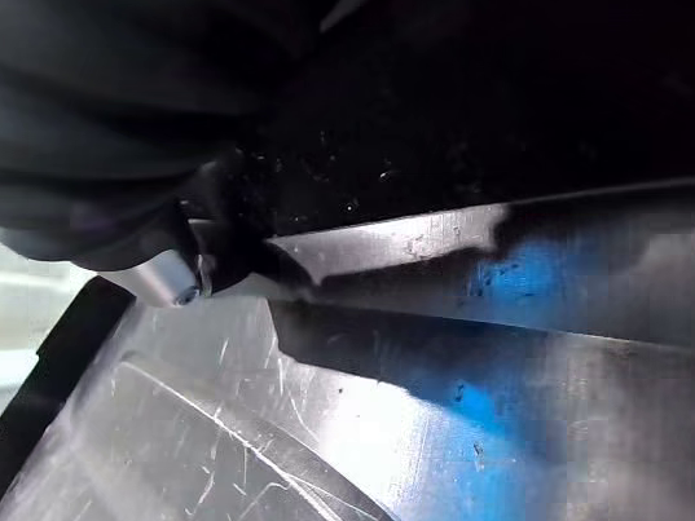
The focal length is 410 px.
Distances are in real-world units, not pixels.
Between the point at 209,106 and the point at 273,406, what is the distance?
79mm

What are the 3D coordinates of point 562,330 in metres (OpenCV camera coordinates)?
(0.038, 0.013, 0.073)

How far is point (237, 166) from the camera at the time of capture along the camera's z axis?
0.453 ft

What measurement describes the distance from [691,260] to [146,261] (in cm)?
10.6

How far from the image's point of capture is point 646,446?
0.198ft

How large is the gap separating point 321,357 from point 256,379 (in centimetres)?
2.6

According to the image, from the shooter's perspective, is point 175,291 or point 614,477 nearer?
point 614,477

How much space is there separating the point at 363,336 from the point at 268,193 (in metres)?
0.059

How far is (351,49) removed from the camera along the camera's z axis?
95 millimetres

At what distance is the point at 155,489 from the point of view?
12.8 cm

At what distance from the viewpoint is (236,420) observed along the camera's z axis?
0.387ft

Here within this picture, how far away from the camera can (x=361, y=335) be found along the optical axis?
0.328ft

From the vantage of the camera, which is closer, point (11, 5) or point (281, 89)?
point (11, 5)

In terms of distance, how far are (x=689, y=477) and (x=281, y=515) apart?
81 mm

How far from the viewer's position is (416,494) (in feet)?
0.255

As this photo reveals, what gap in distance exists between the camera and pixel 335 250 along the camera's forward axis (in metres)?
0.114

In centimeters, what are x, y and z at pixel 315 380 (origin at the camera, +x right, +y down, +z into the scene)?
(-0.9, 3.2, 10.5)

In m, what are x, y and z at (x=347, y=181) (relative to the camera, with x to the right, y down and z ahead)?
(0.000, -0.022, 0.116)

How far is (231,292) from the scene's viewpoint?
0.140 m

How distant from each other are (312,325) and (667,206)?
0.263ft

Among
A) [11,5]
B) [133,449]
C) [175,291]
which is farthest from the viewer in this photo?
[133,449]

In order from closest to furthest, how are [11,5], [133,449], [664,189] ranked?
1. [11,5]
2. [664,189]
3. [133,449]

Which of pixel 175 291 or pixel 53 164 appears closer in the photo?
pixel 53 164
